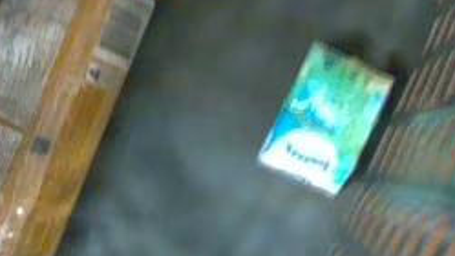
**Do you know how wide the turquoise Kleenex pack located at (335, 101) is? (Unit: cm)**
4.9

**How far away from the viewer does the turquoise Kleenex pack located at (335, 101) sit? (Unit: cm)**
32.8

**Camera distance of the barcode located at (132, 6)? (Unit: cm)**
33.0

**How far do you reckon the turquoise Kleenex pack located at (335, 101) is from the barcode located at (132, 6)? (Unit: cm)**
12.5

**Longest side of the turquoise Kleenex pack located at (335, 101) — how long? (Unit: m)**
0.073

